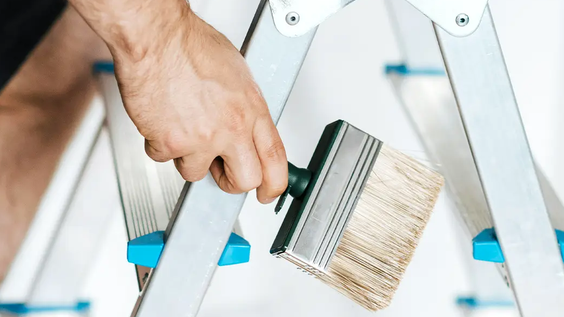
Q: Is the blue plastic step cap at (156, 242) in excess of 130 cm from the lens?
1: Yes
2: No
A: 2
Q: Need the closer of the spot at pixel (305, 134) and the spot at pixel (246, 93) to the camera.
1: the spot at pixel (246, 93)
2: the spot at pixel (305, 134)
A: 1
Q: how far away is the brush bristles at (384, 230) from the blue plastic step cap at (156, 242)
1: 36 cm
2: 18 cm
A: 2
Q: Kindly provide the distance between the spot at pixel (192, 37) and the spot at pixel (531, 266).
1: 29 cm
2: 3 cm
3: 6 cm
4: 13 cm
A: 1
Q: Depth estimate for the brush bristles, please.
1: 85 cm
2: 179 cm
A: 1
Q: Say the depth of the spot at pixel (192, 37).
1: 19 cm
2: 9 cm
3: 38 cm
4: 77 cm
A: 4
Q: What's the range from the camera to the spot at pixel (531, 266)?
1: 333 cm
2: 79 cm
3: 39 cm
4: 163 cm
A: 2
